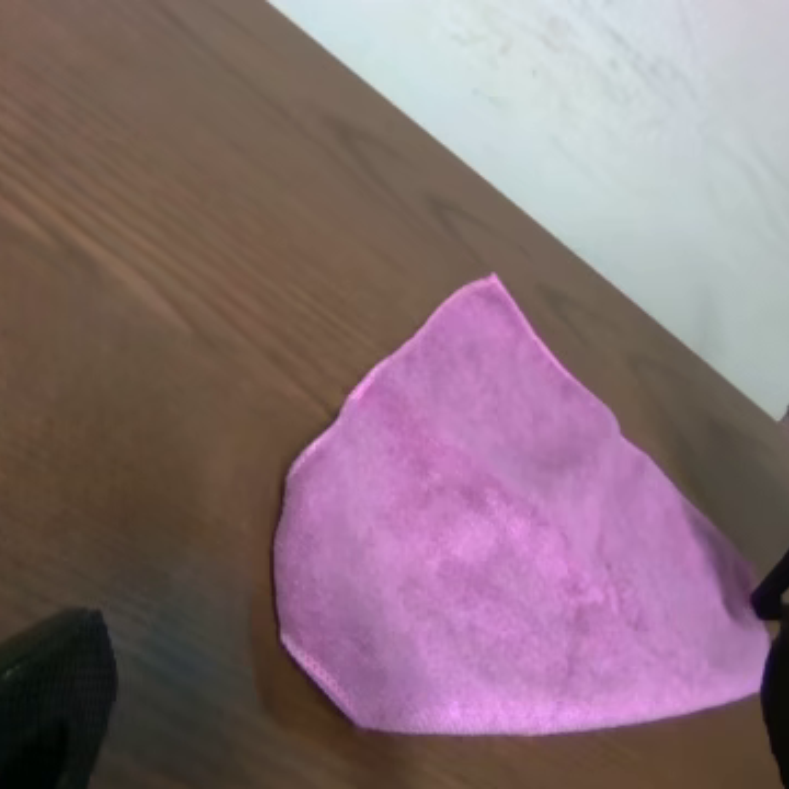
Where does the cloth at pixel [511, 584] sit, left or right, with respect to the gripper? Right
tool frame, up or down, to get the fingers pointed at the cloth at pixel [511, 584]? Down
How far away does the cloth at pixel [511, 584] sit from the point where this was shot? Roughly 0.320 metres
